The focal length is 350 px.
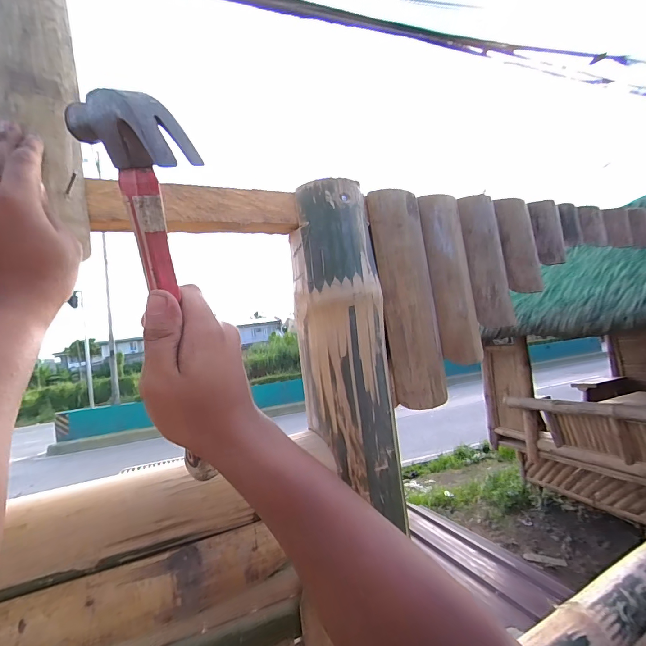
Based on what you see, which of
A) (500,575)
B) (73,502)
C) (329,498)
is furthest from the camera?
(500,575)

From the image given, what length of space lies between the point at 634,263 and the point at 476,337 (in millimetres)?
2346

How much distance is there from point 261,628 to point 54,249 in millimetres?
374

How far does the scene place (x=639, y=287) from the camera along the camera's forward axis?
1816 mm

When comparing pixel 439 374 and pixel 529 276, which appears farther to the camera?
pixel 529 276

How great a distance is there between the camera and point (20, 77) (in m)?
0.295

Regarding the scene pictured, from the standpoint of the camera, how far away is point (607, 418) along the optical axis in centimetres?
226.4

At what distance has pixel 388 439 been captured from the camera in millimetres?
383

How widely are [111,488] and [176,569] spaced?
3.48 inches

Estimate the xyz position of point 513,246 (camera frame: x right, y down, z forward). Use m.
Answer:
(0.291, -0.117, 0.533)

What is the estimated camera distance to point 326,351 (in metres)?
0.379

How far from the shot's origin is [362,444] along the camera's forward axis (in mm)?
367

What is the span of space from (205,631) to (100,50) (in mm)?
1227

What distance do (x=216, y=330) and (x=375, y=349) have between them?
0.201 meters

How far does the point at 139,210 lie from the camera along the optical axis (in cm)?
20.5

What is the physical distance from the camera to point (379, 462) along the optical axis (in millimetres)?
371

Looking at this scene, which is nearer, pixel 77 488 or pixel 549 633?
pixel 77 488

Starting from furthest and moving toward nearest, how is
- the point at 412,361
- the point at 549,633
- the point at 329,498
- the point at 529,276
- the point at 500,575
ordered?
the point at 500,575 > the point at 549,633 > the point at 529,276 > the point at 412,361 > the point at 329,498

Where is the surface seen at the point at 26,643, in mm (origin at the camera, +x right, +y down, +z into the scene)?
(-215, 232, 253)

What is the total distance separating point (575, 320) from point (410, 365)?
2.302 m

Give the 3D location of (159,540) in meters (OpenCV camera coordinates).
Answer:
(-0.140, 0.186, 0.298)

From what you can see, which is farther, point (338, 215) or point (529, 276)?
point (529, 276)

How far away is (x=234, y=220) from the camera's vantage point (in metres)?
0.372
